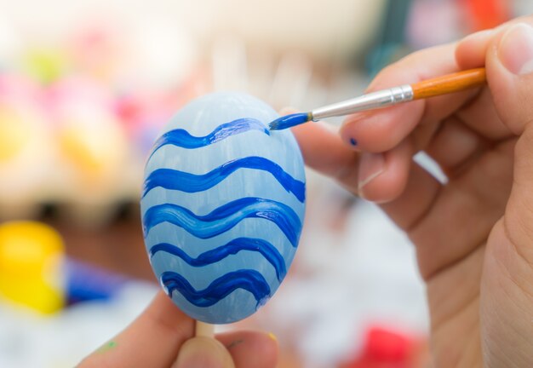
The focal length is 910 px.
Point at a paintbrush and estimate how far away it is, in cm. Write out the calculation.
Position in the image: (388, 98)
Edge pixels: (269, 125), (484, 74)
Apparent size = sqrt((484 - 269)**2 + (125 - 74)**2) = 221 px
True size ~ 5.8 cm
Distance from the camera = focal length * true size / apparent size = 910 * 5.8 / 221 = 23.9 cm
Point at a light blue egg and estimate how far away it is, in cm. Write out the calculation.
Position in the image: (222, 207)
Edge pixels: (215, 323), (229, 93)
Apparent size = sqrt((229 - 215)**2 + (323 - 93)**2) = 230 px
True size ~ 5.9 cm
Distance from the camera = focal length * true size / apparent size = 910 * 5.9 / 230 = 23.3 cm
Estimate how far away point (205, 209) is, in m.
0.23
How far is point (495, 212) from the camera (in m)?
0.28
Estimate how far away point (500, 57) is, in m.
0.24
